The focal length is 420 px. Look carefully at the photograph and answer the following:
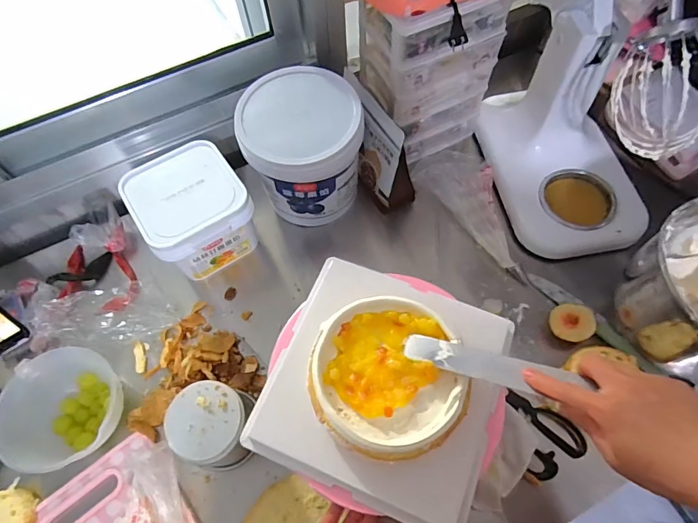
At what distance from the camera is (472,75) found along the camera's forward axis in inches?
28.19

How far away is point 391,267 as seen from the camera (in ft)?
2.846

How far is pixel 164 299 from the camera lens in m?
0.721

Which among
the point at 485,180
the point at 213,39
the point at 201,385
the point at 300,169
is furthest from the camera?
the point at 213,39

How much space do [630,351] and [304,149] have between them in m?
0.578

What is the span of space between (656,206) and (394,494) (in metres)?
0.656

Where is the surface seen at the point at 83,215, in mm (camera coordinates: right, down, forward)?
(-489, -85, 775)

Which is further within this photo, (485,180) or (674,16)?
(485,180)

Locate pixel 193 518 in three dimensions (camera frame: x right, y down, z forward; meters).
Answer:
(-0.207, 0.343, 0.560)

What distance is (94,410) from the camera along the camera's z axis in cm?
61.7

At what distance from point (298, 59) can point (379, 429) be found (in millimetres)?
651

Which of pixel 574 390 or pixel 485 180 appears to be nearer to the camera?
pixel 574 390

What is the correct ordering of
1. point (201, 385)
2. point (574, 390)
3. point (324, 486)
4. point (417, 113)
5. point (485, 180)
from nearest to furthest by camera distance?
point (574, 390), point (324, 486), point (201, 385), point (417, 113), point (485, 180)

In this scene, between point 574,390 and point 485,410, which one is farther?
point 485,410

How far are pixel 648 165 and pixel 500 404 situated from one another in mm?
594

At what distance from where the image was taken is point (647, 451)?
321 millimetres

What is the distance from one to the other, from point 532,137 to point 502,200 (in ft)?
0.393

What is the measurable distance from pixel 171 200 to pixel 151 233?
63mm

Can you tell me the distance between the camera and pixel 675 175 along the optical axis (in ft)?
2.563

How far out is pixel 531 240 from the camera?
0.735 m

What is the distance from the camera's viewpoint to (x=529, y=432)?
0.597 metres

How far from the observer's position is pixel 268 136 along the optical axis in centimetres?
64.5

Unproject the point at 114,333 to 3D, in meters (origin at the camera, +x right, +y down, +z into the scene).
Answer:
(-0.342, 0.106, 0.615)
